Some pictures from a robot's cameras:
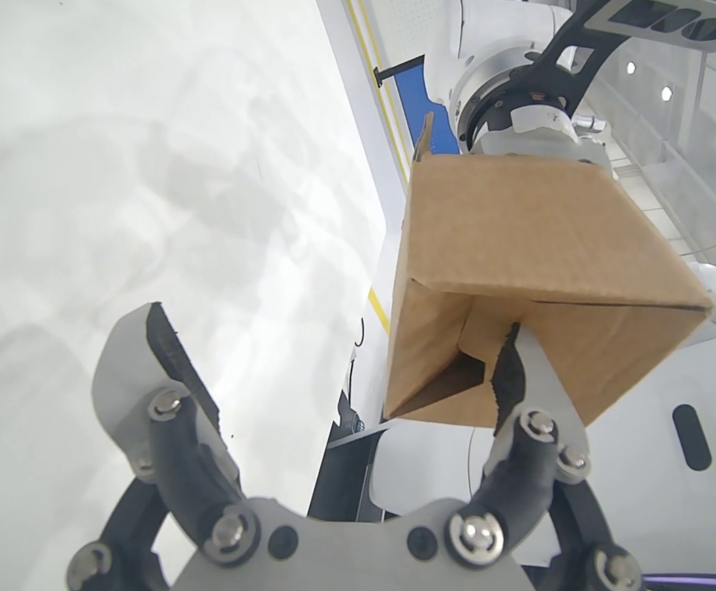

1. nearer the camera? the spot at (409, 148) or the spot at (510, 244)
Going with the spot at (510, 244).
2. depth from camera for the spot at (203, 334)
Somewhere near 0.262 m.
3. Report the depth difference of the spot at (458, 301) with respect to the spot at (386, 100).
Depth difference is -2.788 m.
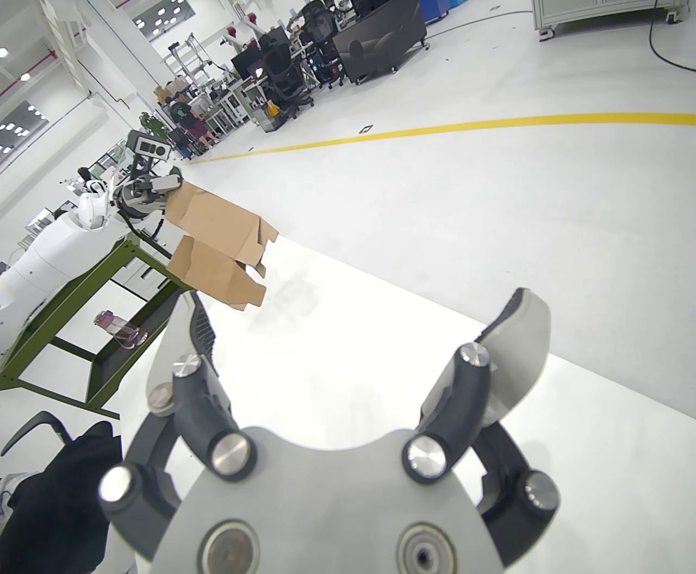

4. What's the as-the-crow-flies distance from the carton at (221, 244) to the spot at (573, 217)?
I'd say 1.280 m.
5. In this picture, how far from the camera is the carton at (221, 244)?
About 0.423 m from the camera.
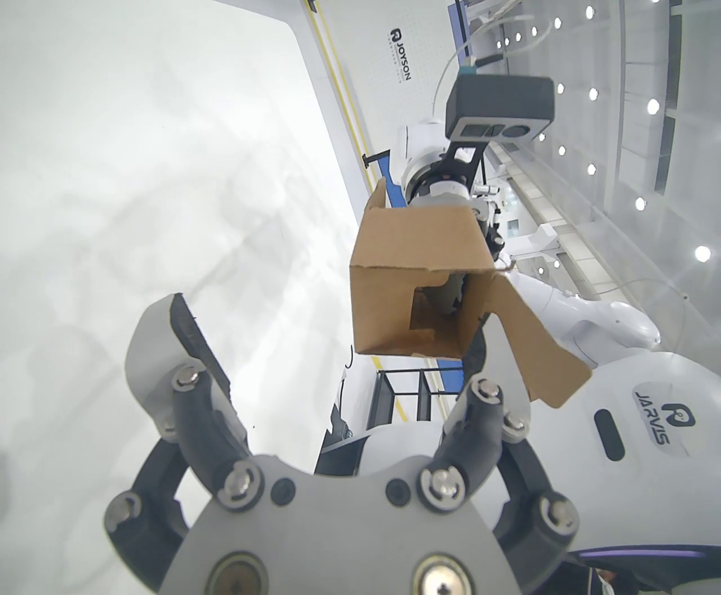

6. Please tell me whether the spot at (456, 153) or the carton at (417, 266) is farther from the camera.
It would be the spot at (456, 153).
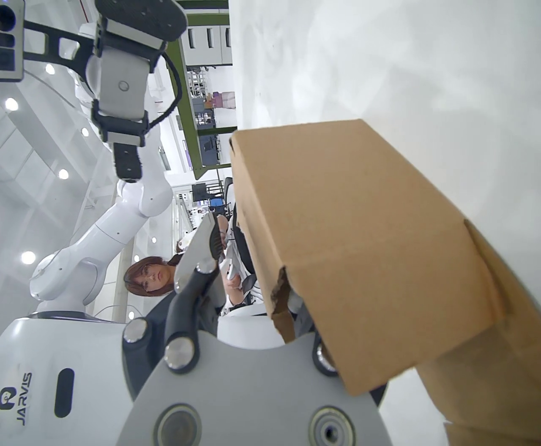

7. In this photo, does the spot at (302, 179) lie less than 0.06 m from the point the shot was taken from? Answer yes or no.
no
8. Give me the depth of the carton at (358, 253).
Roughly 0.064 m.
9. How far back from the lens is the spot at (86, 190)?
About 4.611 m from the camera.
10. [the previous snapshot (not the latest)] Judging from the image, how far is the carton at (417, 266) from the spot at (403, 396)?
They're about 2.875 m apart.
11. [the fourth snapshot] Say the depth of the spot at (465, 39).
Depth: 0.063 m.
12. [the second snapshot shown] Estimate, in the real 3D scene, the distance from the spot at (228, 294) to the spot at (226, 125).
My estimate is 3.862 m.
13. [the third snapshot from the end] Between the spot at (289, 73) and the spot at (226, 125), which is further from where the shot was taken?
Farther: the spot at (226, 125)
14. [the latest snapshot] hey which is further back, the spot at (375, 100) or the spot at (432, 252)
That would be the spot at (375, 100).
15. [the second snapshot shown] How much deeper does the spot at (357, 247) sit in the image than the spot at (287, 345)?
Depth difference is 0.987 m.
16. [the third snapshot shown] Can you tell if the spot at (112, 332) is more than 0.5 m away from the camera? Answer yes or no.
no
